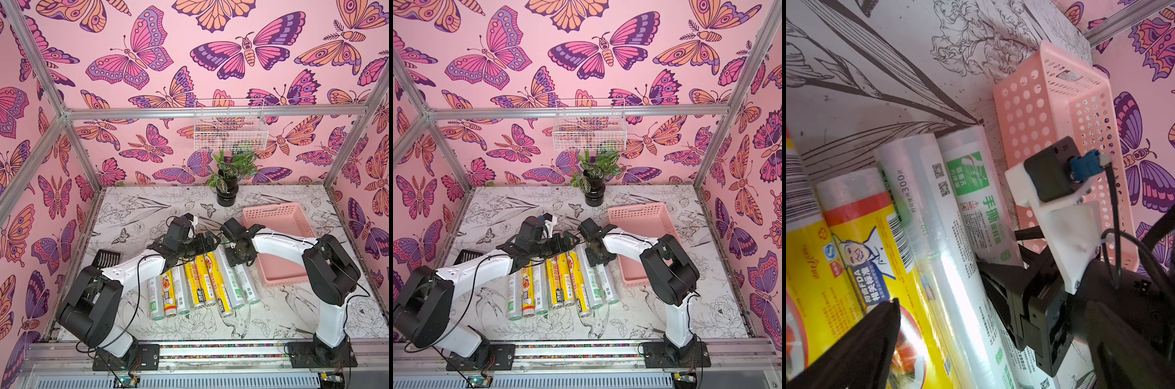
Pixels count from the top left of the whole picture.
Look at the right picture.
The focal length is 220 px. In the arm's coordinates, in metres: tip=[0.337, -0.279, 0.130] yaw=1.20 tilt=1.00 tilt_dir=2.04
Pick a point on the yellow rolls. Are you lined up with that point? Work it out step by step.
Yellow rolls: at (793, 208)
Where the gripper would land, going straight down: (910, 288)
Gap right in the image ≈ -0.066 m
Gap up in the image ≈ 0.045 m
Image right, in the arm's axes = (cos(yaw), sin(yaw)) = (cos(1.20), sin(1.20)) = (0.362, 0.932)
Image up, in the arm's axes = (-sin(yaw), cos(yaw)) = (-0.932, 0.362)
Move = gap right * image right + gap up * image up = -0.066 * (0.362, 0.932) + 0.045 * (-0.932, 0.362) = (-0.066, -0.045) m
New position = tip + move = (0.337, -0.279) + (-0.066, -0.045) = (0.271, -0.324) m
Distance to move = sqrt((-0.066)^2 + (-0.045)^2) = 0.080 m
Lined up (within 0.02 m)? 0.080 >= 0.02, so no
